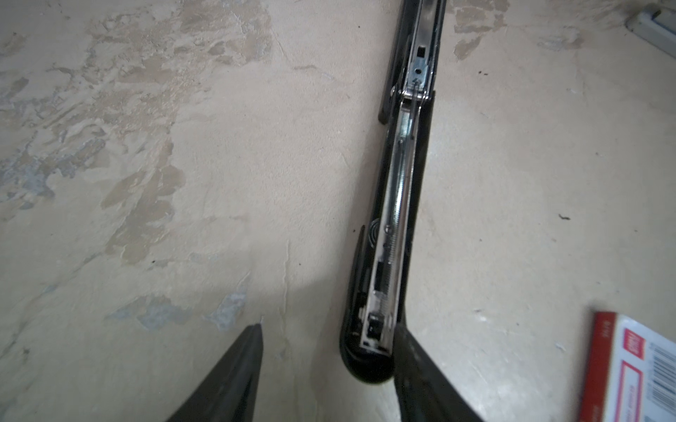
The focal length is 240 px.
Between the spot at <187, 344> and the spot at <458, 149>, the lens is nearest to the spot at <187, 344>.
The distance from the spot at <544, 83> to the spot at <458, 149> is 98 millimetres.
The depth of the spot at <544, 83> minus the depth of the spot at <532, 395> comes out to 68 millimetres.
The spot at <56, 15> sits 193 millimetres from the camera.
